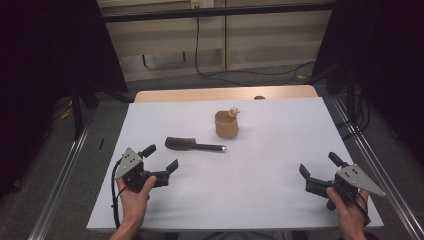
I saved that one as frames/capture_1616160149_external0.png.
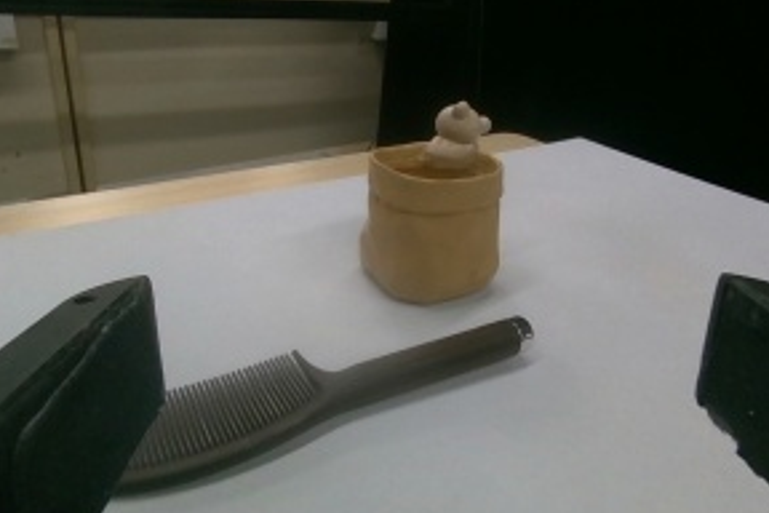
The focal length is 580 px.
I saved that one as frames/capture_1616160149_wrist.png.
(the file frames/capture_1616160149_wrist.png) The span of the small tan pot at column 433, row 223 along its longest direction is 4.5 inches.
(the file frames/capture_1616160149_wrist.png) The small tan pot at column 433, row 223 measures 3.0 inches across.
